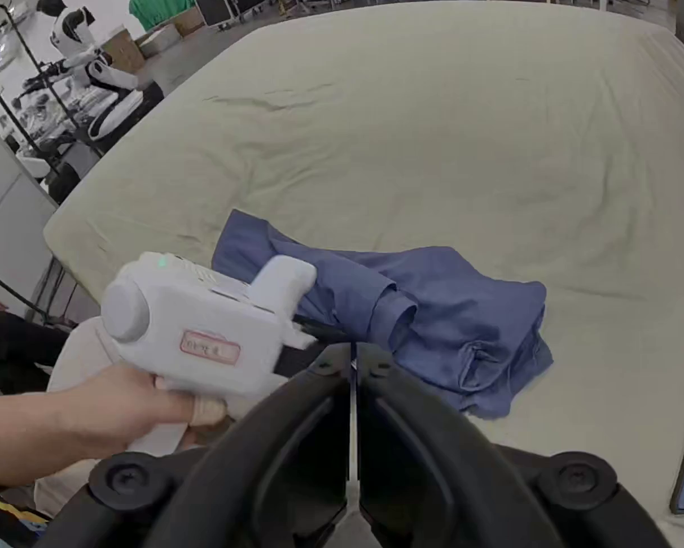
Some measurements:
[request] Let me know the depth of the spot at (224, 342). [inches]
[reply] Around 7.5 inches.
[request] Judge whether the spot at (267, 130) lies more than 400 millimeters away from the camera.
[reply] Yes.
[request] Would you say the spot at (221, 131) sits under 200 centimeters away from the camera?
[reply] Yes.
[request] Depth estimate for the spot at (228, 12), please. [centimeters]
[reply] The camera is 371.8 centimeters from the spot at (228, 12).
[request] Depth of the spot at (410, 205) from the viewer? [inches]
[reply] Maybe 16.8 inches.
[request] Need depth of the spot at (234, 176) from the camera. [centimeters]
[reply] Approximately 58.2 centimeters.
